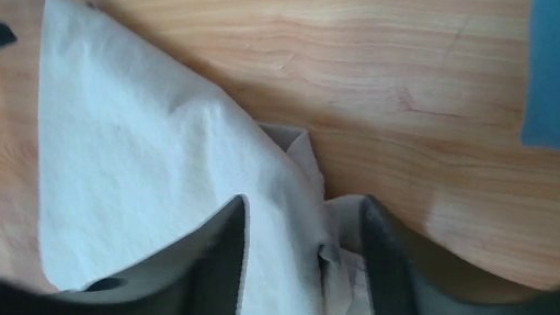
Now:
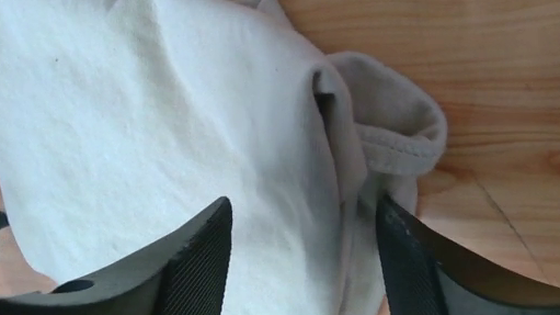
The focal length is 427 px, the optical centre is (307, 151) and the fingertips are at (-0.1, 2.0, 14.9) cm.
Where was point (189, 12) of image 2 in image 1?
[237, 140]
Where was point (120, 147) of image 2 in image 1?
[154, 211]
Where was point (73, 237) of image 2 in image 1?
[93, 268]
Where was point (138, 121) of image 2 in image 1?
[175, 198]
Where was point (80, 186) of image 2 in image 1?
[111, 229]
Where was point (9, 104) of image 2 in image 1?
[67, 147]
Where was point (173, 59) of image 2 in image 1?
[213, 163]
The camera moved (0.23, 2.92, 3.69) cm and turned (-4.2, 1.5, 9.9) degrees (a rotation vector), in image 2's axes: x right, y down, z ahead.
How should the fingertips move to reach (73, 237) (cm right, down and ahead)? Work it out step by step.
In image 1: (93, 268)
Lens distortion: small
With the camera's turn undone = (93, 268) rotated by (4.2, -1.5, -9.9) degrees = (104, 272)
Shift in y = 272 - 237 = 35 px
Pixels from centre = 272 - 151 = 121 px
Depth = (focal length * move down - pixels from centre * move ahead) / shift = (427 * 2.92 - 121 * 3.69) / 35 = (1246.84 - 446.49) / 35 = 800.35 / 35 = 22.9 cm
Right of the camera ~ -12.7 cm
Down from the camera ~ 4.7 cm
From the fingertips = (right, down, depth) - fingertips = (-12.7, 4.7, 22.9) - (-0.1, 2.0, 14.9) = (-12.6, 2.7, 8.0) cm
Between the fingers? no
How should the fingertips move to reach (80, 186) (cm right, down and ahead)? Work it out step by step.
In image 1: (111, 229)
Lens distortion: small
With the camera's turn undone = (111, 229) rotated by (4.2, -1.5, -9.9) degrees = (114, 231)
Shift in y = 231 - 186 = 45 px
Pixels from centre = 231 - 151 = 80 px
Depth = (focal length * move down - pixels from centre * move ahead) / shift = (427 * 2.92 - 80 * 3.69) / 45 = (1246.84 - 295.2) / 45 = 951.64 / 45 = 21.1 cm
Right of the camera = (x - centre x) * depth / focal length = (80 - 307) * 21.1 / 427 = -11.2 cm
Down from the camera = (y - centre y) * depth / focal length = (186 - 151) * 21.1 / 427 = 1.7 cm
From the fingertips = (right, down, depth) - fingertips = (-11.2, 1.7, 21.1) - (-0.1, 2.0, 14.9) = (-11.1, -0.3, 6.2) cm
Between the fingers? no
